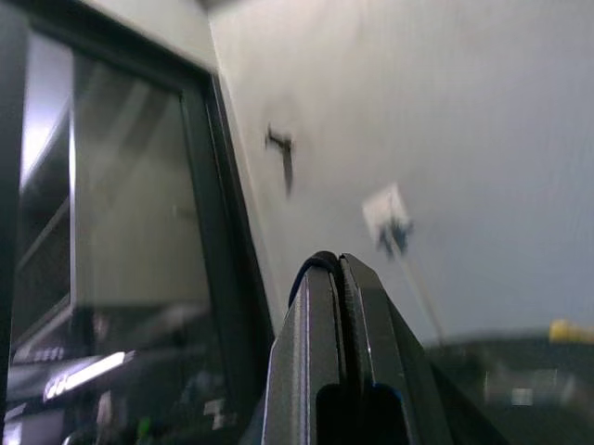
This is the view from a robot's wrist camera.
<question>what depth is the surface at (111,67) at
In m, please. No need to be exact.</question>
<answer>0.87 meters</answer>
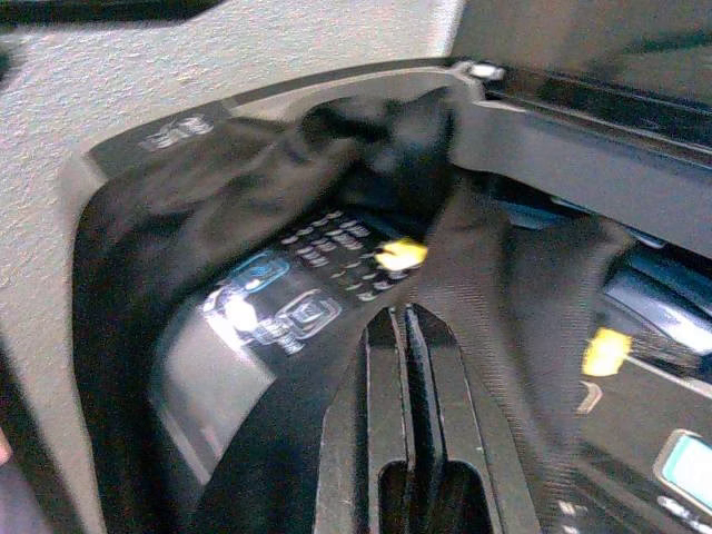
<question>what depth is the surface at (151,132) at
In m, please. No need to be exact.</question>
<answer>0.29 meters</answer>
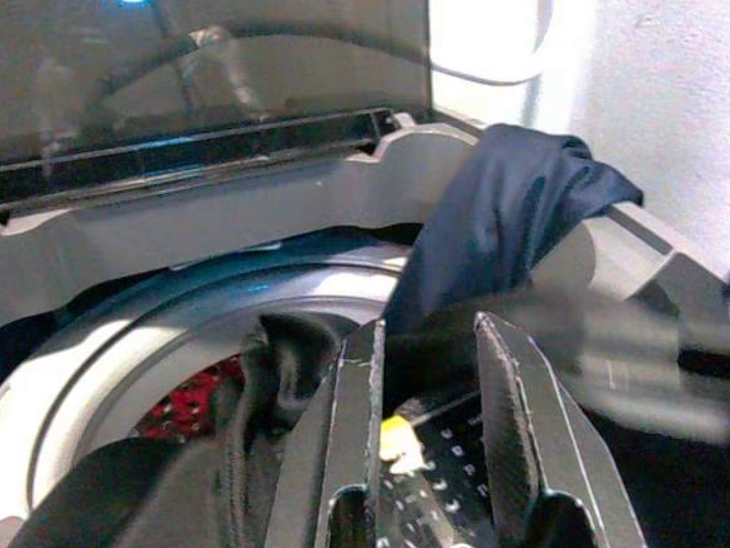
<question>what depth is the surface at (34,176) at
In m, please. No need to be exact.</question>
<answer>0.38 meters</answer>
